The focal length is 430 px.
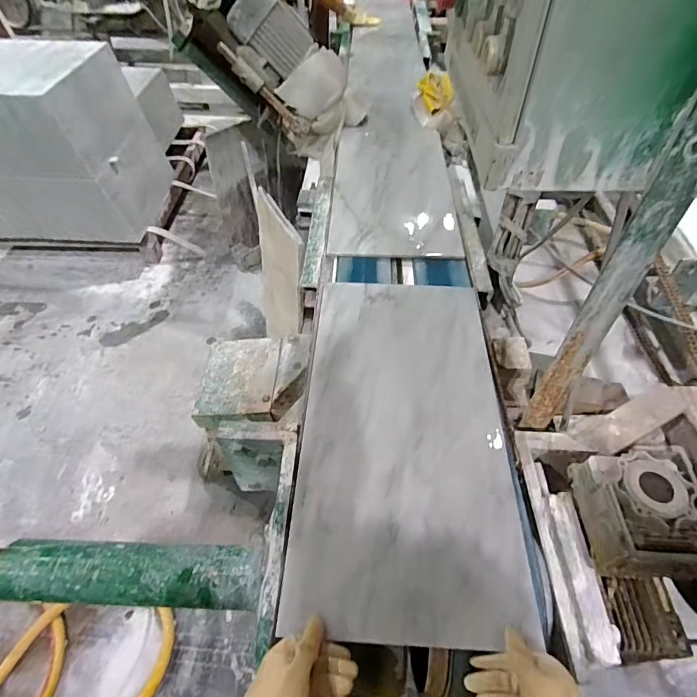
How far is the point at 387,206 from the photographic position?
104.7 cm

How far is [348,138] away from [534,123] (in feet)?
3.242

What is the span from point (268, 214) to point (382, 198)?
1.047 ft

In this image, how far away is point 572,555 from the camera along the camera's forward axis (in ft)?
1.864

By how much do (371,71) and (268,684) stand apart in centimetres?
179.0

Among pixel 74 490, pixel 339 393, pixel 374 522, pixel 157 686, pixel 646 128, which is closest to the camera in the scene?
pixel 646 128

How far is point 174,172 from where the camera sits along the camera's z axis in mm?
2106

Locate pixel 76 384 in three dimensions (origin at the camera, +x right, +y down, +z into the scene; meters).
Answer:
(-0.977, 0.130, 1.538)

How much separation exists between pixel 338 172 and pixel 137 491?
1.107 meters

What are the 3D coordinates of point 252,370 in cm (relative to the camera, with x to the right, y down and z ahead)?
(-26.5, 6.1, 118.9)

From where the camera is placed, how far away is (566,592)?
547 millimetres

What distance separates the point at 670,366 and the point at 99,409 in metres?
2.084

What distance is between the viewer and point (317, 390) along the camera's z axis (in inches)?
27.51

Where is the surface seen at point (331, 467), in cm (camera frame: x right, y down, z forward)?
(-2.5, 17.0, 61.4)

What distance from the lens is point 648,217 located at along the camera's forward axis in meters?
0.432

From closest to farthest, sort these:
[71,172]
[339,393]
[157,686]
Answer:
[339,393], [157,686], [71,172]

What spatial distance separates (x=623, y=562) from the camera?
1.638 ft

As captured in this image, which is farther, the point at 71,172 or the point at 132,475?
the point at 71,172

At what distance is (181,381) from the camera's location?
1.567 m

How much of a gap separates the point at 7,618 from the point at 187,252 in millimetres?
1492

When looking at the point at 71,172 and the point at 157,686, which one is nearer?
the point at 157,686

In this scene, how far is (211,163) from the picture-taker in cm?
171.9
